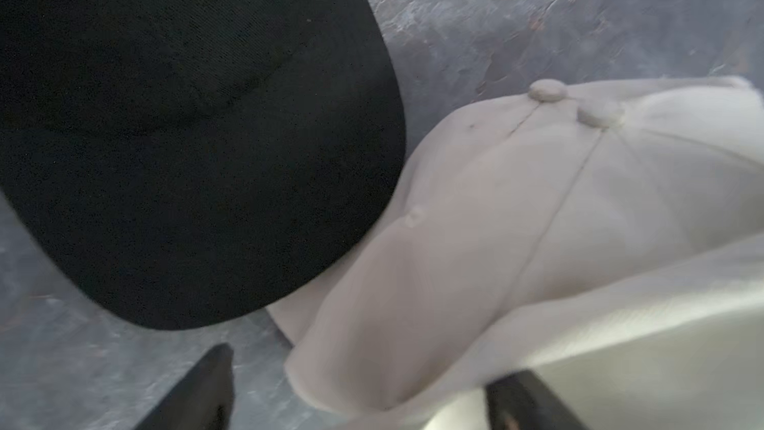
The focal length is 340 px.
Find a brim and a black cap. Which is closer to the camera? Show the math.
Brim: pixel (189, 223), depth ≈ 14.2 cm
Black cap: pixel (134, 25), depth ≈ 10.6 cm
Compare the depths: 10.6 < 14.2
Closer to the camera: black cap
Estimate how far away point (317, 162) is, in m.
0.15
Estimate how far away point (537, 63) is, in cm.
22.9
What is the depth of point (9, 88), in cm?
12.0
